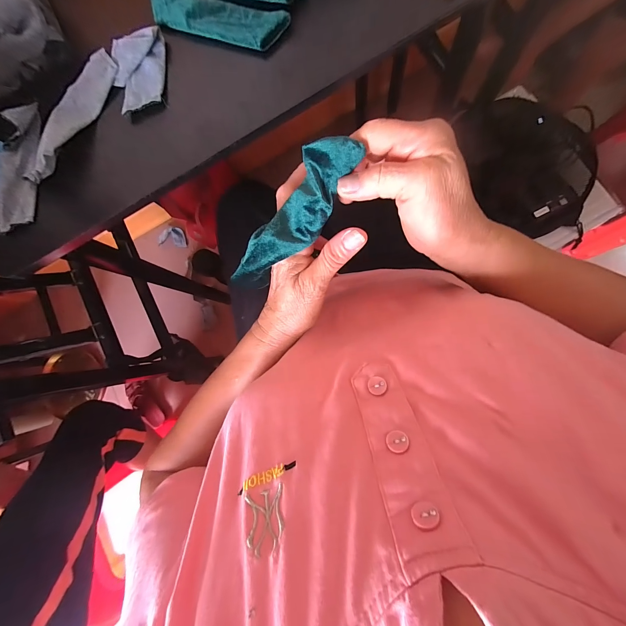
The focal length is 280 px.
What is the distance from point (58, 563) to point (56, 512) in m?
0.096

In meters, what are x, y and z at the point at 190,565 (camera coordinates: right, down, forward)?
(-0.073, 0.150, 0.166)

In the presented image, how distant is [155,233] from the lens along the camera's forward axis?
1.163 meters

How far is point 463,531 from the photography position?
12.2cm

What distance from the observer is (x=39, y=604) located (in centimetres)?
51.1

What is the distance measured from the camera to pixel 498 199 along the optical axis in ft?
1.737

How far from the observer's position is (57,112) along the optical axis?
0.355m

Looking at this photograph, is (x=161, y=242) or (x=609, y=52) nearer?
(x=609, y=52)

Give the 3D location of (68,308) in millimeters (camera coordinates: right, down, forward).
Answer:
(-510, -9, 583)

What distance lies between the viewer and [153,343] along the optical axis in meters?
0.844

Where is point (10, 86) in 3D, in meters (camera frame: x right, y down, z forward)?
(-0.406, -0.304, 0.375)

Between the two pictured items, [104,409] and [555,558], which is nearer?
[555,558]

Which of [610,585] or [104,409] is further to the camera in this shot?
[104,409]

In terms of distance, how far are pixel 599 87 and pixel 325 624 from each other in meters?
1.213

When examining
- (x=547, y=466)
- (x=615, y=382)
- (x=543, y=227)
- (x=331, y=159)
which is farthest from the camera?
(x=543, y=227)

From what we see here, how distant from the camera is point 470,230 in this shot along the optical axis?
20.5 cm

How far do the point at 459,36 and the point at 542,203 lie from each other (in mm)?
323

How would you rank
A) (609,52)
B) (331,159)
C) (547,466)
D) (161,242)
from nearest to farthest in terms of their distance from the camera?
(547,466), (331,159), (609,52), (161,242)

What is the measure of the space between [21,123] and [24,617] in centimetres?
79.9

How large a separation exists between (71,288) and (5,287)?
0.325 ft

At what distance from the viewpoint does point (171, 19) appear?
1.127 ft

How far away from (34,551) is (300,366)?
75.2 cm

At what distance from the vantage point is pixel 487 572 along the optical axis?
108 millimetres
